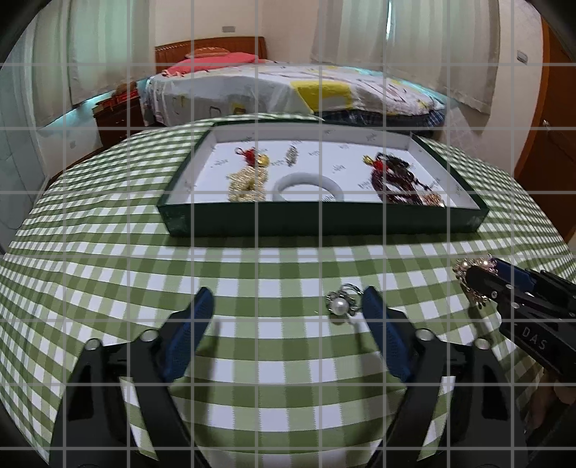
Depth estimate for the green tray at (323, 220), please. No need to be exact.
17 centimeters
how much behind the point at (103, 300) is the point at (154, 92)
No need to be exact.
117 centimeters
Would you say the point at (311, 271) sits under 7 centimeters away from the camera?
No
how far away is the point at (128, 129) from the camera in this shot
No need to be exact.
142 centimeters
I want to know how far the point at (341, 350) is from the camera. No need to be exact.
11 centimeters
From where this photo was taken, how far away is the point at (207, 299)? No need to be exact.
10 centimeters
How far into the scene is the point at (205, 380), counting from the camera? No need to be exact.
10 centimeters
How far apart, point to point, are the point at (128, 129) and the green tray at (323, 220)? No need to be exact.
211 centimeters
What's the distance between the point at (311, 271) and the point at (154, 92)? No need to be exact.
196 centimeters
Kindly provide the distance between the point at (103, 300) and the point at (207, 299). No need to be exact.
11 centimeters
